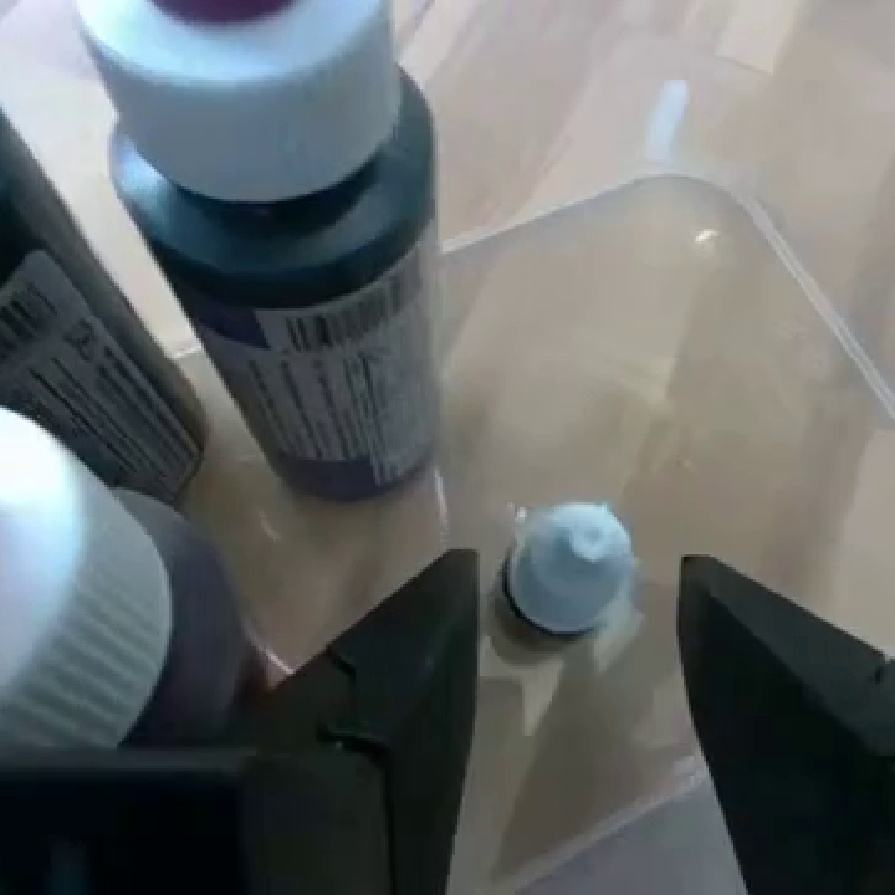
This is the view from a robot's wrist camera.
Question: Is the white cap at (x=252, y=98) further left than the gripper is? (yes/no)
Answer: yes

